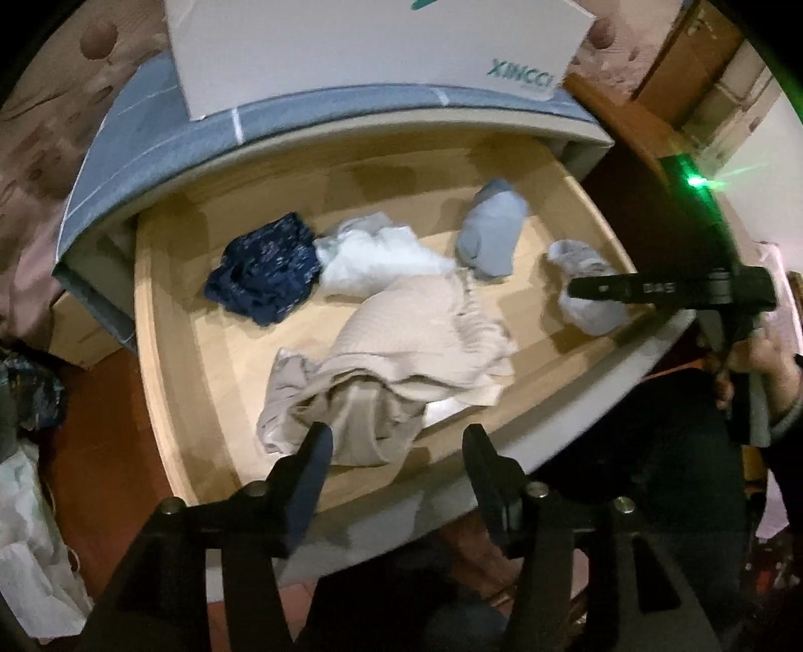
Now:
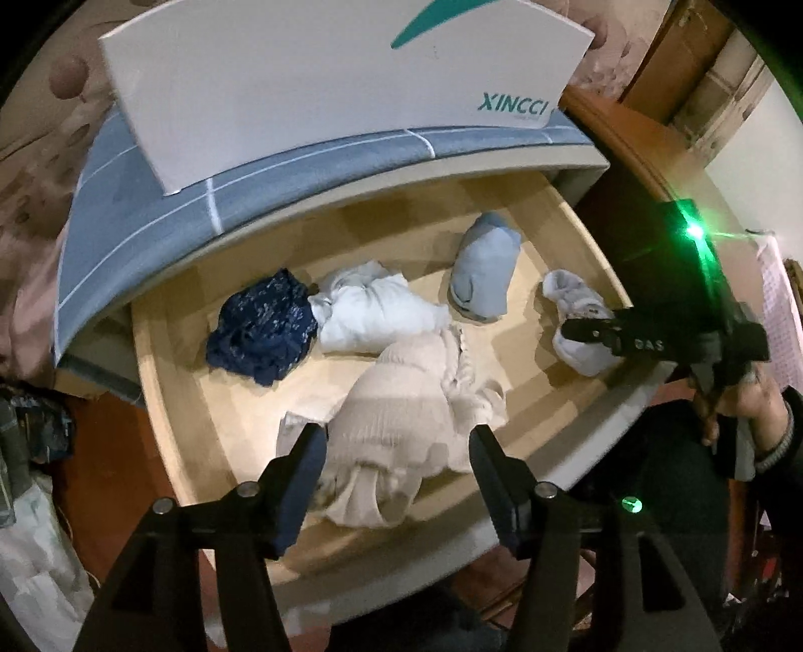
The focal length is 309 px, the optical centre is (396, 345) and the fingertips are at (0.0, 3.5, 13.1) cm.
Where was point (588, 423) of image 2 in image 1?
[600, 371]
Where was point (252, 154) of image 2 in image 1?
[278, 91]
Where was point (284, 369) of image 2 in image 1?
[283, 311]
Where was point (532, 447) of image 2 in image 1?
[545, 391]
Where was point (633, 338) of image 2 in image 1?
[642, 283]
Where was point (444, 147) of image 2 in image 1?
[455, 99]
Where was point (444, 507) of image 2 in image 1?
[445, 452]
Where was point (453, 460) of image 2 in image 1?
[456, 399]
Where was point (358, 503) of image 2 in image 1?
[352, 438]
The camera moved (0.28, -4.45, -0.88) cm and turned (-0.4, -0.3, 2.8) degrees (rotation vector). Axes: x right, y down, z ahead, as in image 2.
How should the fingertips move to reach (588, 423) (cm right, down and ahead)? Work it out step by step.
Match in image 1: (600, 371)
Lens distortion: too large to triangulate
Estimated depth ≈ 17.7 cm
Right of the camera ≈ 13.1 cm
Down from the camera ≈ 5.3 cm
From the fingertips = (right, down, depth) − fingertips = (13.1, 5.3, 17.7) − (0.0, 3.5, 13.1) = (13.1, 1.8, 4.6) cm
Between the fingers? no
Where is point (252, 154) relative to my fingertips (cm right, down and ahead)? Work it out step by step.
Match in image 1: (278, 91)
Lens distortion: too large to triangulate
Estimated depth ≈ 13.8 cm
Right of the camera ≈ -8.2 cm
Down from the camera ≈ -10.9 cm
From the fingertips = (right, down, depth) − fingertips = (-8.2, -10.9, 13.8) − (0.0, 3.5, 13.1) = (-8.2, -14.4, 0.7) cm
Between the fingers? no
